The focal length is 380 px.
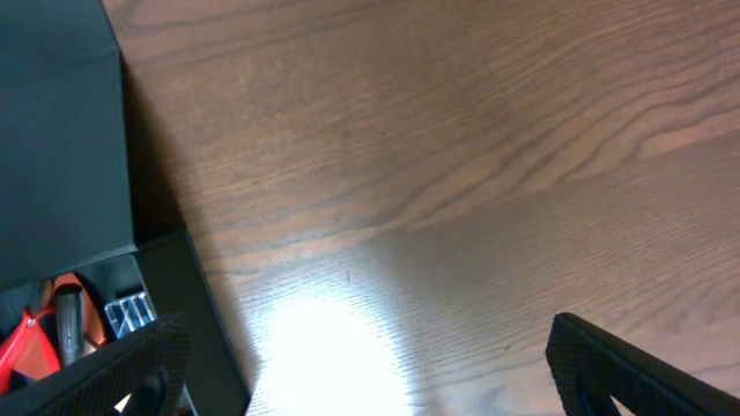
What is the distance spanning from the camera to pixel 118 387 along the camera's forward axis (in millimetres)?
70

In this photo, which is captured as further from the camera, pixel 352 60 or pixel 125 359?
pixel 352 60

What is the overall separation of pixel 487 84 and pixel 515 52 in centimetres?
3.7

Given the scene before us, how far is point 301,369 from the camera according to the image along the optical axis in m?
0.366

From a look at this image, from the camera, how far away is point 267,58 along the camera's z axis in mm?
325

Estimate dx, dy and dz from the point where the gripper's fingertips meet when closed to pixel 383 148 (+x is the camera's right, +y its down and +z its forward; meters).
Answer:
(0.015, -0.087, 0.243)

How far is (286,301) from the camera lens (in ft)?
1.167

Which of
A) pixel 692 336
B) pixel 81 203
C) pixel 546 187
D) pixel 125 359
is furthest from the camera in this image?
pixel 692 336

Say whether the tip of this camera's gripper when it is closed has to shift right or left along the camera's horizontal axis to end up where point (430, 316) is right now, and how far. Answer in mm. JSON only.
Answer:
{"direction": "right", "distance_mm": 62}

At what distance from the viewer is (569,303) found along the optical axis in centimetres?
36.4

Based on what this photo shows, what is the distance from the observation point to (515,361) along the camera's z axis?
37.1 cm

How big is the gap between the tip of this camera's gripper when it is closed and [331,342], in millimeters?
287

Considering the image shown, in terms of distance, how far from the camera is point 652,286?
36.4cm

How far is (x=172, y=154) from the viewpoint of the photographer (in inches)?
13.14

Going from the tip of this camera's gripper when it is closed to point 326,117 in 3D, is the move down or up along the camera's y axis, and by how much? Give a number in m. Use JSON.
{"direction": "up", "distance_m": 0.114}

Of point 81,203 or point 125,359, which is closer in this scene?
point 125,359

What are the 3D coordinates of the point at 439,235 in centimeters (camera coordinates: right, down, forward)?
(6.8, 2.7, 35.1)

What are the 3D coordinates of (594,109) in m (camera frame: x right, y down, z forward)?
(0.207, -0.088, 0.338)

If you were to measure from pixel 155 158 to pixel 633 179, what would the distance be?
0.439 meters

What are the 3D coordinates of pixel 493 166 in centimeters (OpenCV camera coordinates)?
(11.6, -3.6, 34.3)

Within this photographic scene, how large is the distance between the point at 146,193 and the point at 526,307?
373 mm

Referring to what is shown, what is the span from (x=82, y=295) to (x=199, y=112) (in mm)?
188

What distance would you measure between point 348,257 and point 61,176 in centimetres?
23.8

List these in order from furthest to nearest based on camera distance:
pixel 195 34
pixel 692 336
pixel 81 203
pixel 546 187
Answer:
pixel 692 336
pixel 546 187
pixel 195 34
pixel 81 203

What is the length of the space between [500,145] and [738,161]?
228 mm

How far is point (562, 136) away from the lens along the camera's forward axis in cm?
34.1
